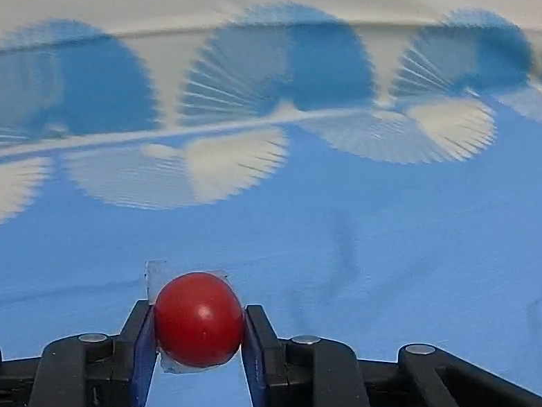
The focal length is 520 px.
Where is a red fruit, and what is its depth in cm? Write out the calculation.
Pixel: (199, 316)
Opposite edges: (199, 272), (199, 367)
Span in the image = 367 − 272 = 95 px
Physical span ≈ 2.5 cm
Depth = focal length × physical span ÷ span in the image = 520 × 2.5 ÷ 95 = 13.7 cm
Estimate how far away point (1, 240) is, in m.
0.534
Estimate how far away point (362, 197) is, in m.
0.524
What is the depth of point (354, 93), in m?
0.696
